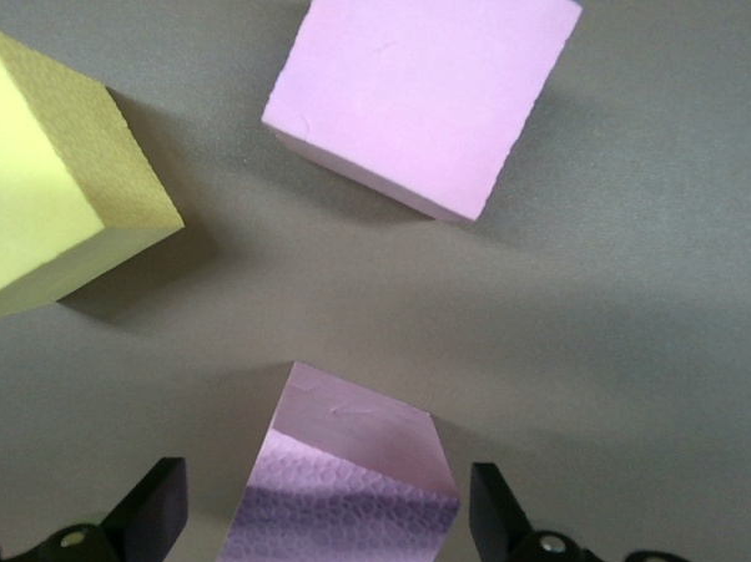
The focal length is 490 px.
Q: Tell me if the yellow block at 62,198 is on the right or left side of the gripper as shown in the photo.
A: left
Q: If the robot picked up the yellow block at 62,198, which horizontal direction would it need to carry it to reach the pink block at 346,514?
A: right
Q: In the wrist camera image, which vertical direction is the yellow block at 62,198 from the pink block at 346,514? Reply with down or up.
A: up
